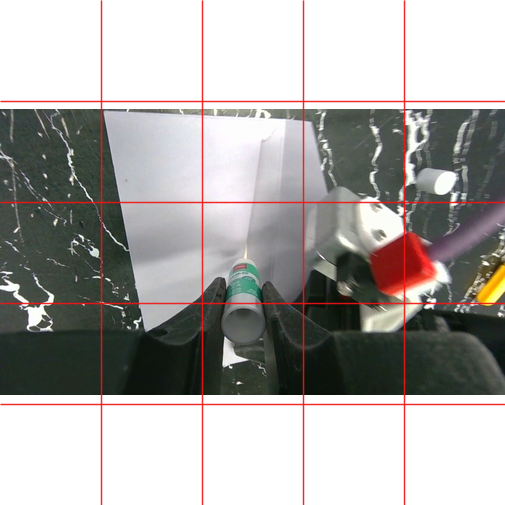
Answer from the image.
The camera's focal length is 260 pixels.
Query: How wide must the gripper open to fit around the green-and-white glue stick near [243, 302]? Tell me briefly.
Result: About 16 millimetres, judging by the image.
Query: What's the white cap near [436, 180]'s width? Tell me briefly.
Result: About 20 millimetres, judging by the image.
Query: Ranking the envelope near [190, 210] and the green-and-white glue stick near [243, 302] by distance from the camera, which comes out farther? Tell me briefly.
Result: The envelope.
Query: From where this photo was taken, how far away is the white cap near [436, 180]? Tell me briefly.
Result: About 213 millimetres from the camera.
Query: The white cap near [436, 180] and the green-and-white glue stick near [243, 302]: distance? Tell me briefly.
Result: Straight line: 207 millimetres.
